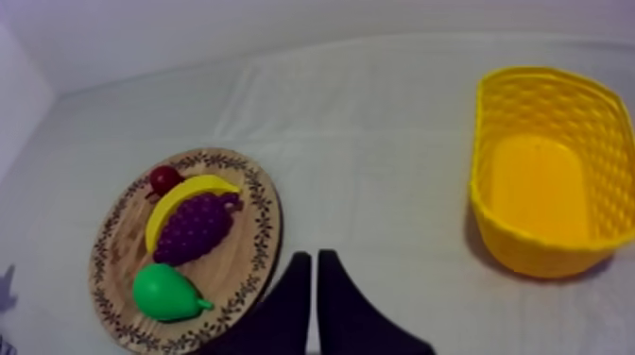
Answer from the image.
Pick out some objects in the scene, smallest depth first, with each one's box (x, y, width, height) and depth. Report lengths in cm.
1. green toy pear: [133, 263, 81, 59]; 34.2 cm
2. yellow plastic basket: [470, 67, 165, 211]; 37.3 cm
3. round wooden plate: [89, 148, 193, 206]; 38.6 cm
4. purple toy grapes: [153, 193, 88, 73]; 39.5 cm
5. yellow toy banana: [146, 175, 94, 79]; 44.4 cm
6. red toy cherry: [148, 165, 36, 31]; 45.7 cm

